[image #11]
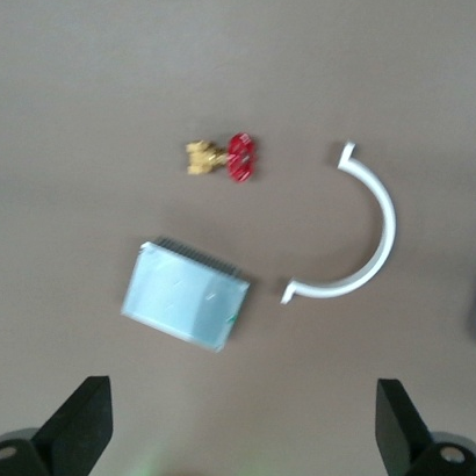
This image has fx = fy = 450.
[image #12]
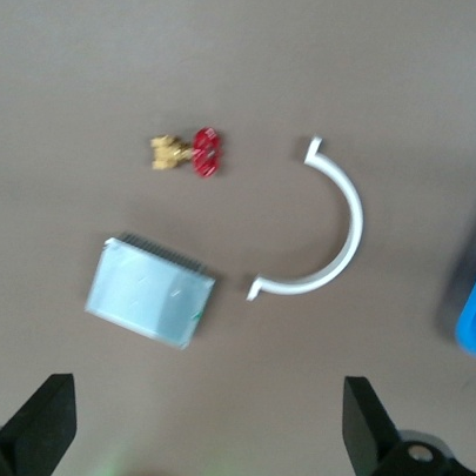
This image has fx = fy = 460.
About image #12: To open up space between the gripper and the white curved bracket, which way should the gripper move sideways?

left

